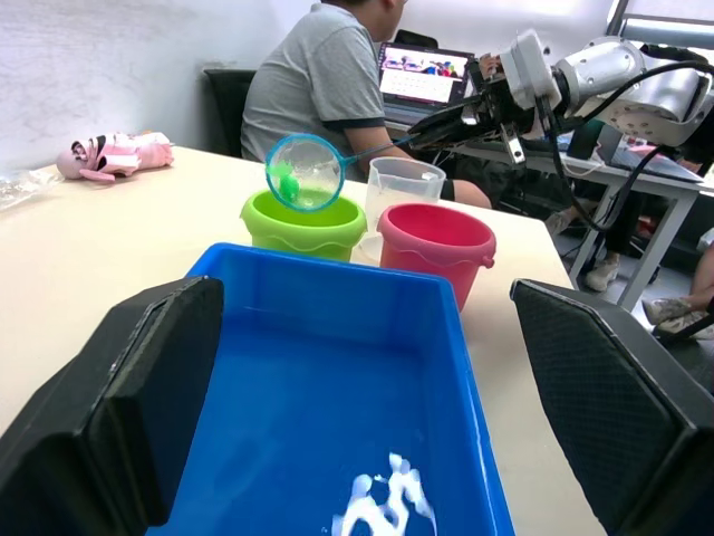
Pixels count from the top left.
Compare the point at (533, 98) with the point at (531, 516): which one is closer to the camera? the point at (531, 516)
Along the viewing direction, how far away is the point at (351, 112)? 96.5 centimetres
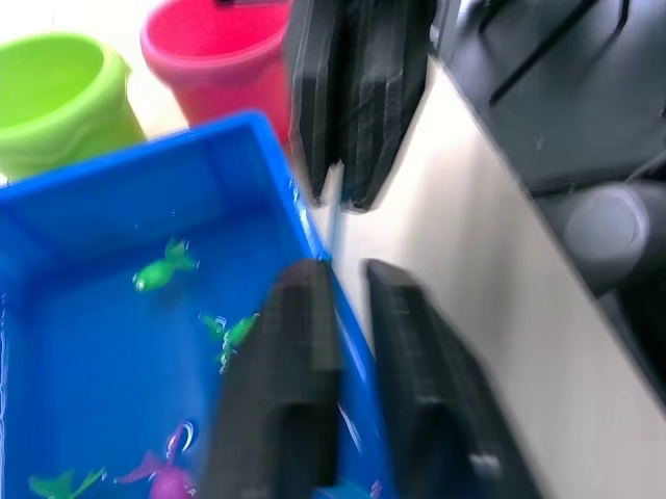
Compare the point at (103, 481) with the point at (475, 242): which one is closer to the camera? the point at (103, 481)
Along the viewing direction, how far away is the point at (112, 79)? 25.5 centimetres
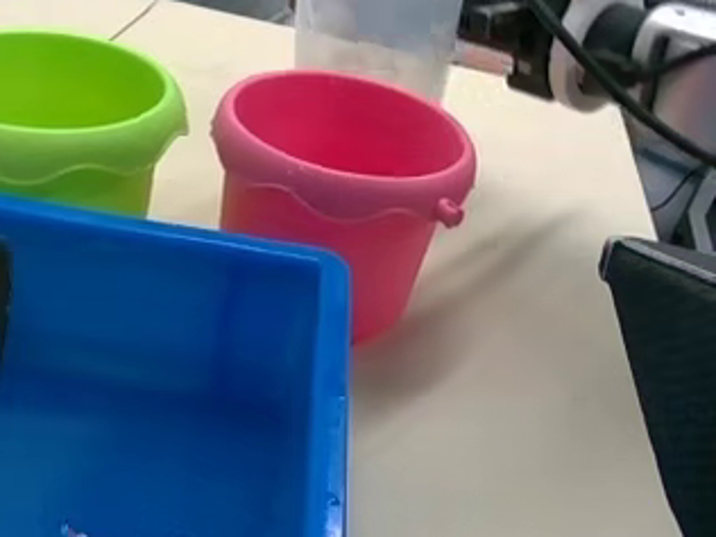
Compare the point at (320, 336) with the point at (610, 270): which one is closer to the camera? the point at (610, 270)
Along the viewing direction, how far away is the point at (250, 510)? 28.5 centimetres
